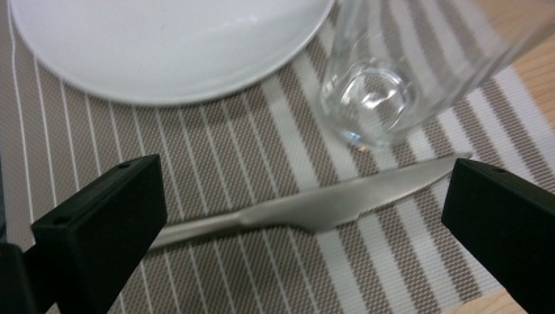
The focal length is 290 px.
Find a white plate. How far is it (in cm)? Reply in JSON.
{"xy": [149, 52], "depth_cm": 17.2}
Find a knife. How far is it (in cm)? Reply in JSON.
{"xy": [313, 211], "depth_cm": 14.7}
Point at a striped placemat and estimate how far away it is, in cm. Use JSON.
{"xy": [249, 149], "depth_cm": 16.1}
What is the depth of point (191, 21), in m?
0.18
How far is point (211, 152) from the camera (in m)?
0.16
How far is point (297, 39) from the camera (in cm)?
16.0
